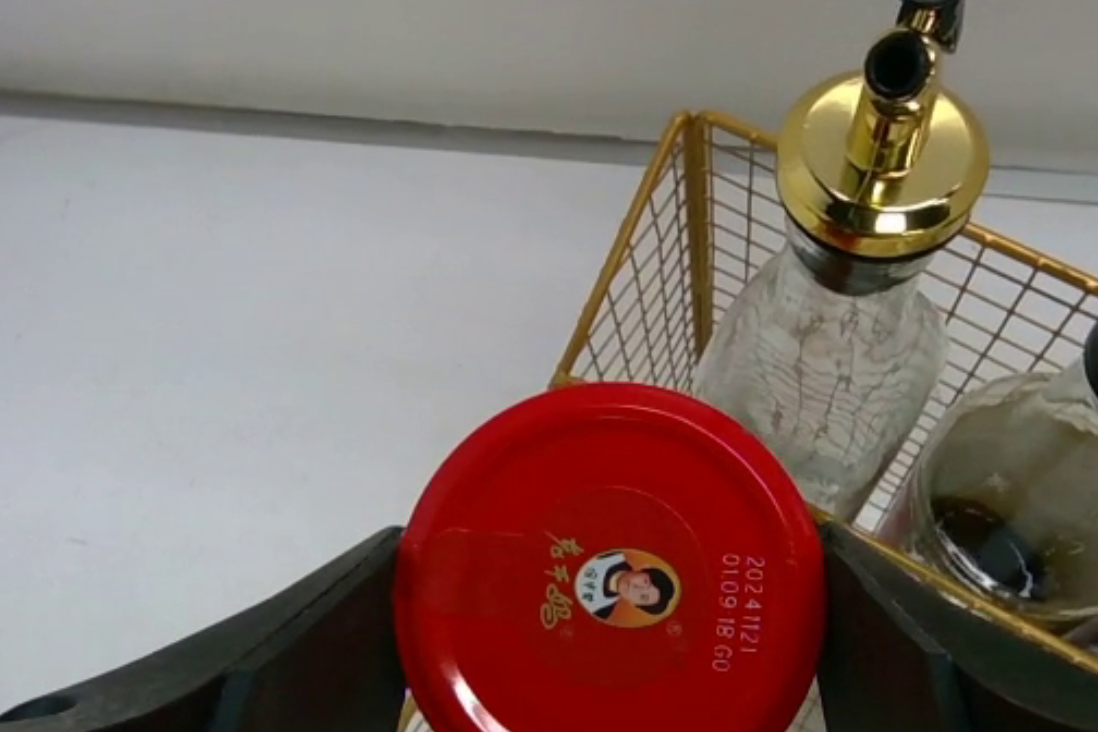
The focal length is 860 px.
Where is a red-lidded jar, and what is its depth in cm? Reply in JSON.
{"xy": [608, 589], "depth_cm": 12.6}
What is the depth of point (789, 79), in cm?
47.6
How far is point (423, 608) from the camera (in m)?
0.125
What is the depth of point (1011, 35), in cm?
42.9
